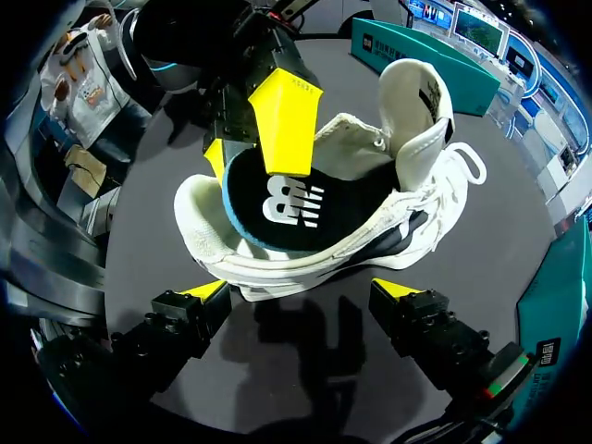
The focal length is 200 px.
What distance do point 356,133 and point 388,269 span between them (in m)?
0.137

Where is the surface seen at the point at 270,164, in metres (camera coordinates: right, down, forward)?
(-0.011, -0.018, 0.071)

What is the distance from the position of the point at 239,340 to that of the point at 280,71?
8.21 inches

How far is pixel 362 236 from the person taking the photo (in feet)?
0.308

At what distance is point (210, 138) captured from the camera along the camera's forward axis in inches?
3.96

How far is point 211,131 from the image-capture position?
0.329 feet

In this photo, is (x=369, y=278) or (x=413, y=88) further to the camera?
(x=369, y=278)

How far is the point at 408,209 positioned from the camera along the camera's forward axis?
0.326 feet

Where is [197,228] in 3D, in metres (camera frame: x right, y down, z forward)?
(-0.049, 0.007, 0.084)

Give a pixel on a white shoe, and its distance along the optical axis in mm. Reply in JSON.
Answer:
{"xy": [407, 185], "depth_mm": 97}

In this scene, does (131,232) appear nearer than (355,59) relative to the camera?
Yes

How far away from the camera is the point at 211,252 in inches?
3.66

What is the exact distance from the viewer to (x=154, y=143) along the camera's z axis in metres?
0.305

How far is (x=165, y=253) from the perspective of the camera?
0.649 feet

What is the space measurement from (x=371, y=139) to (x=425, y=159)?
5.5 cm

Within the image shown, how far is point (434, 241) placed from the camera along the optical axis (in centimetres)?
15.3

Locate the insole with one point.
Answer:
(288,208)

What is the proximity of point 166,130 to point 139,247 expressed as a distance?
10.25 inches

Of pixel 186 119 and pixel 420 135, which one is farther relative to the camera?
pixel 186 119
